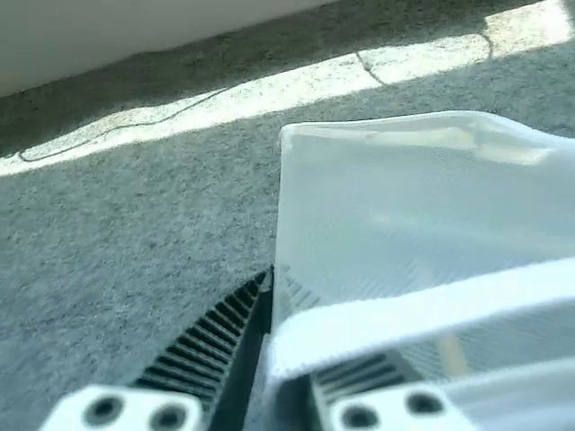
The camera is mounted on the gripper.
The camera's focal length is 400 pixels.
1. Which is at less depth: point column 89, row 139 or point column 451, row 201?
point column 451, row 201
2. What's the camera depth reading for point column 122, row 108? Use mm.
377
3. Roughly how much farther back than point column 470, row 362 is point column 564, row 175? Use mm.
47
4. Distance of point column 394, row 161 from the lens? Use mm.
245
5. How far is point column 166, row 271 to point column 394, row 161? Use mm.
155
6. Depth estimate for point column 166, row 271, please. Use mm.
253
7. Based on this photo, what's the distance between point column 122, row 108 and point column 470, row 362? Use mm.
346
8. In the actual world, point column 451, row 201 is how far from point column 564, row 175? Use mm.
67
